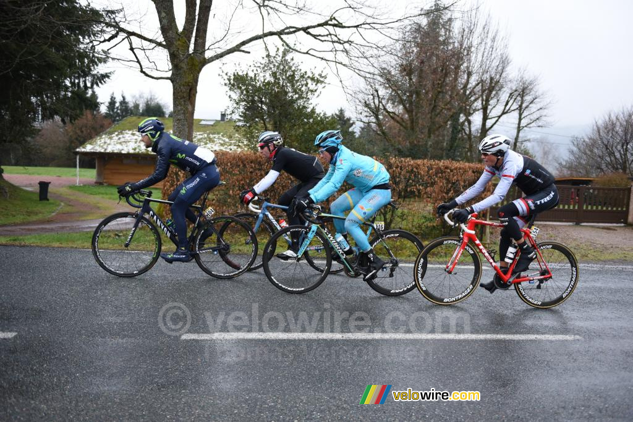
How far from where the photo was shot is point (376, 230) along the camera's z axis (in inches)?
243

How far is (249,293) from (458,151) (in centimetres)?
2548

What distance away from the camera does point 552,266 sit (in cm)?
578

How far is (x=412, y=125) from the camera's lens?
3052 centimetres

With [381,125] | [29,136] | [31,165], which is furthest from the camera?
[31,165]

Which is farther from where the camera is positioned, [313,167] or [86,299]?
[313,167]

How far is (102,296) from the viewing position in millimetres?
5645

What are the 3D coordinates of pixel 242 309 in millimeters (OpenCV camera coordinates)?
(-812, 1080, 5332)

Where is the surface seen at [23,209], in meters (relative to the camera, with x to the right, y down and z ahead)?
(-12.55, -0.08, 20.80)

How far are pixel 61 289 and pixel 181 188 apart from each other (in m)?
1.92

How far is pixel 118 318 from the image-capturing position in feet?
16.1

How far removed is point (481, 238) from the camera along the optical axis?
37.4 feet

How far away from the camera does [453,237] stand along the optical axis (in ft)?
18.6

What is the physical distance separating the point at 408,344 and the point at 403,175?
6677mm

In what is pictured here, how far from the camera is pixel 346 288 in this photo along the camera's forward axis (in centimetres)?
638

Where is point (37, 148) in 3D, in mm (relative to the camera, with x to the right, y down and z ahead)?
(-25922, -5799, 45062)

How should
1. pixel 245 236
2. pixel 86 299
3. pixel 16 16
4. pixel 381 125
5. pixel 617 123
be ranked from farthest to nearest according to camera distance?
pixel 617 123 > pixel 381 125 > pixel 16 16 > pixel 245 236 > pixel 86 299

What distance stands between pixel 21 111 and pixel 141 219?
1669 cm

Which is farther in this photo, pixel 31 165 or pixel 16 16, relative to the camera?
pixel 31 165

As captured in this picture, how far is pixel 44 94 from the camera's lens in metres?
20.1

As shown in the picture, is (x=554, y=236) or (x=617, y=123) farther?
(x=617, y=123)

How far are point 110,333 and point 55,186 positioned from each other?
3690cm

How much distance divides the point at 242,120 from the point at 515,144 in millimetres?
32760
